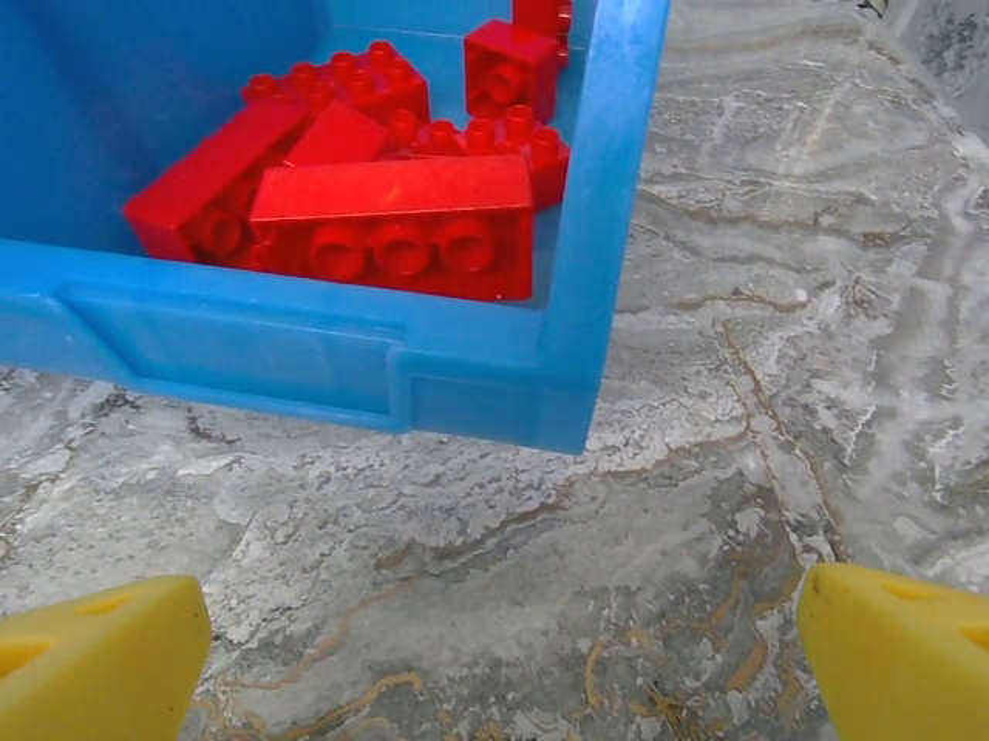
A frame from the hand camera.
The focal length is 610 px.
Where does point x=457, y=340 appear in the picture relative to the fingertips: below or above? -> above
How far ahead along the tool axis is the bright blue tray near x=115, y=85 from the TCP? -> 11.5 centimeters
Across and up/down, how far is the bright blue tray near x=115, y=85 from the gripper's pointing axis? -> 10.7 centimeters left, 7.3 centimeters up
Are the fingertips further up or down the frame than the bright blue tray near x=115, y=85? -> down
